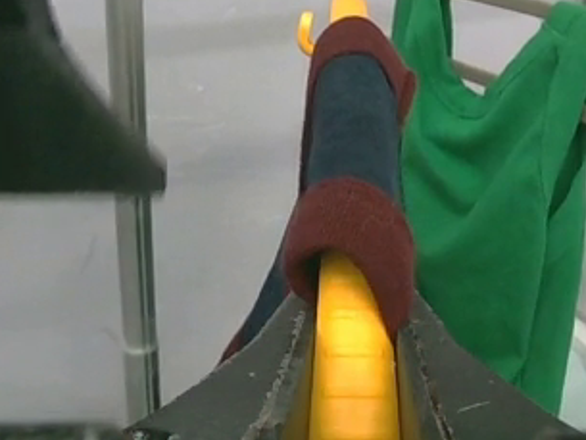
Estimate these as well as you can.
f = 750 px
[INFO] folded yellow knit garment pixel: folded yellow knit garment not visible
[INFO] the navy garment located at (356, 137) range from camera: 14.1cm
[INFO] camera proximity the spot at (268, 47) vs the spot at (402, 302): the spot at (402, 302)
